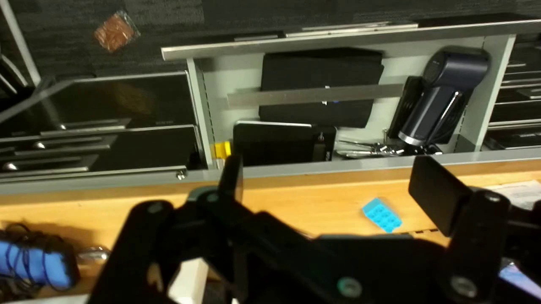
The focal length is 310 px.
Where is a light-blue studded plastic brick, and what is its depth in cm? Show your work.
Position in the image: (376, 211)
Opposite edges: (368, 203), (395, 228)
Apparent span = √((395 - 368)² + (228 - 203)²) = 37 px
Real span ≈ 7.0 cm
Distance from the camera = focal length · real span / apparent span = 310 · 7.0 / 37 = 58.6 cm
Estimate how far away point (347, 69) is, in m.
0.553
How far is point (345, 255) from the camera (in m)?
0.082
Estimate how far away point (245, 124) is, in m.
0.600
